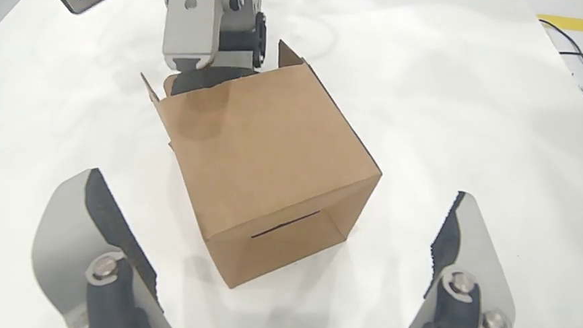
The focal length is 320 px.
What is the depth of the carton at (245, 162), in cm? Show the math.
Real size ~ 8.3 cm
Edge pixels: (186, 188), (346, 121)
Size in the image = sqrt((346 - 186)**2 + (188 - 121)**2) = 173 px
Depth = focal length * real size / size in the image = 320 * 8.3 / 173 = 15.4 cm
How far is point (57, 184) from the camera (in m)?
0.223
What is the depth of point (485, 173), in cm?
24.4
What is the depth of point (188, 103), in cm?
16.4
